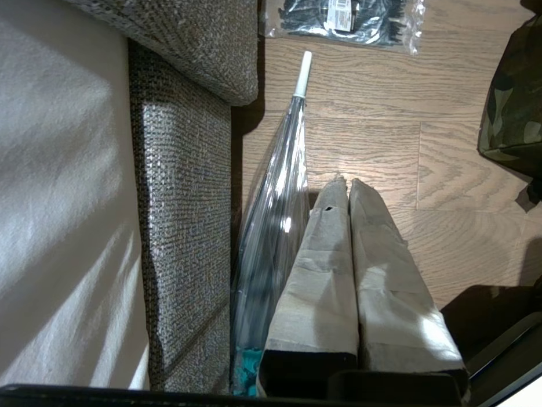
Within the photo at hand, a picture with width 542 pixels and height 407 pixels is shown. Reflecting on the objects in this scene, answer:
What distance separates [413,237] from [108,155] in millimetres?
460

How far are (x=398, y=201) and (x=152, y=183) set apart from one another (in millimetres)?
391

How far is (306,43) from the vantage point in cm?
56.1

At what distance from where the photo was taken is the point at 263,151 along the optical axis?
57.7cm

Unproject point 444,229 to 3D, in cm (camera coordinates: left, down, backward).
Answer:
(-26.3, 3.9, -54.7)

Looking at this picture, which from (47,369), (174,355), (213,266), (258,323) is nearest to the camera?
(47,369)

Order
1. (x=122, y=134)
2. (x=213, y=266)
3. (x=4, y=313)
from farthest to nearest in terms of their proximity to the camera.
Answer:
(x=213, y=266) > (x=122, y=134) > (x=4, y=313)

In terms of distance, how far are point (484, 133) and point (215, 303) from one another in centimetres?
44.0

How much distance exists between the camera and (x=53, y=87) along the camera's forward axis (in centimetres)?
17.9

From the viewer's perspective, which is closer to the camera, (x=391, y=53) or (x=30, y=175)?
(x=30, y=175)

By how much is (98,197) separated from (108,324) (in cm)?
7.1

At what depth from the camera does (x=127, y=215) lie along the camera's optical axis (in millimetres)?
245

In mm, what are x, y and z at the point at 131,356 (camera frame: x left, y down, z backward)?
(87, 95, -241)

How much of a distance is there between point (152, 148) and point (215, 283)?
18.6 cm

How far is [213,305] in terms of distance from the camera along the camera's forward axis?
403mm

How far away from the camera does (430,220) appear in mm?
549

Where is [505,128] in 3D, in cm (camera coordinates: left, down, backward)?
(-30.6, -9.8, -46.2)

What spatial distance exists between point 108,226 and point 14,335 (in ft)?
0.243

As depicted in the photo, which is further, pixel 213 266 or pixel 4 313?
pixel 213 266

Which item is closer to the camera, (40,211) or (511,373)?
(40,211)

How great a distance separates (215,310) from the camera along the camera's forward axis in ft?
1.355

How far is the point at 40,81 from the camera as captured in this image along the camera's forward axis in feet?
0.562

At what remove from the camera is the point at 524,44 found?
464 millimetres
